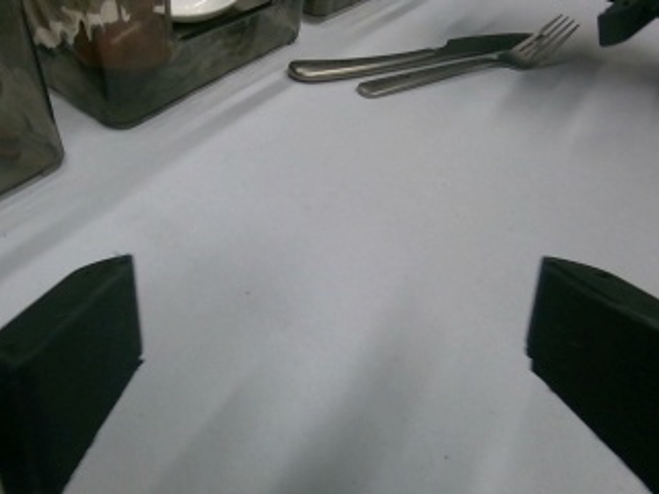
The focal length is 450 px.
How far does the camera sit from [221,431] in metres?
0.13

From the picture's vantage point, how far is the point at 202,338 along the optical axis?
0.14 meters

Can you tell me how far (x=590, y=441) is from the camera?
0.15 metres

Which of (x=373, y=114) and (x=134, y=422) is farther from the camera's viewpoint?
(x=373, y=114)

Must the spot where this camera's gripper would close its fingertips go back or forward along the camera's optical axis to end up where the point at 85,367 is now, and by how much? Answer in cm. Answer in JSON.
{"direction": "back", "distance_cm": 4.5}

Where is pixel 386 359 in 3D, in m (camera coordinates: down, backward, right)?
(0.038, -0.153, 0.019)

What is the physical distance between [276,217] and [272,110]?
76 mm

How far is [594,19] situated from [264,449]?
472 mm

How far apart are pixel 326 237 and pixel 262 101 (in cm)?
9.6

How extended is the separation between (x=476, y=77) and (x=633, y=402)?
27.4 centimetres

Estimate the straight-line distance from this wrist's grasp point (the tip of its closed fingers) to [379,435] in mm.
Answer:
56

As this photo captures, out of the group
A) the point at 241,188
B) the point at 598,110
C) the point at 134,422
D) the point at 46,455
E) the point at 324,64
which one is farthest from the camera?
the point at 598,110

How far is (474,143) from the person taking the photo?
0.821 feet

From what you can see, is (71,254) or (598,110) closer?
(71,254)

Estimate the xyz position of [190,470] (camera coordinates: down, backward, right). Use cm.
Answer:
(6.1, -11.8, -3.8)

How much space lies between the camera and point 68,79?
193 mm

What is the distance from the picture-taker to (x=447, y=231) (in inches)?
7.90

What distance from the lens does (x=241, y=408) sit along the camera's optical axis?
0.434 feet

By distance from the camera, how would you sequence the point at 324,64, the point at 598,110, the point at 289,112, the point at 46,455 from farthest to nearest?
the point at 598,110
the point at 324,64
the point at 289,112
the point at 46,455

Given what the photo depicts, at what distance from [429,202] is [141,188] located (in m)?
0.13

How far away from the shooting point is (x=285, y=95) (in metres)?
0.24

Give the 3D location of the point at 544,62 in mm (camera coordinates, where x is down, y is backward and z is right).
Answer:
(-135, -338, 156)

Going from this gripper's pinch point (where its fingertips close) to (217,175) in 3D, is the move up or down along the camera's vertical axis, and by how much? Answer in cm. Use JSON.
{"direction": "up", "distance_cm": 3.9}

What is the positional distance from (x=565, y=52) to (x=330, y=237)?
29.3cm

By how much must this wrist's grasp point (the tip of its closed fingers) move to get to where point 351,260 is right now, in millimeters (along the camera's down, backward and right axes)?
(-2, -64, 8)

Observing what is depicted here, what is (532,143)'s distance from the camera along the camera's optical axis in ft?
0.86

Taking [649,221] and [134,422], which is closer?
[134,422]
